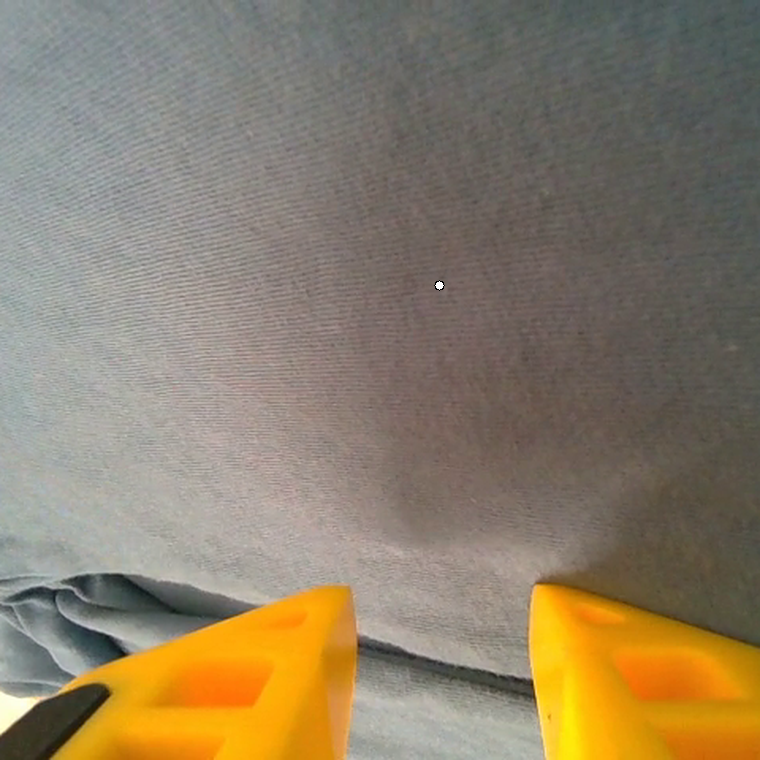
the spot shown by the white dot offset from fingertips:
left: 0.1 centimetres, up: 5.2 centimetres and back: 0.2 centimetres
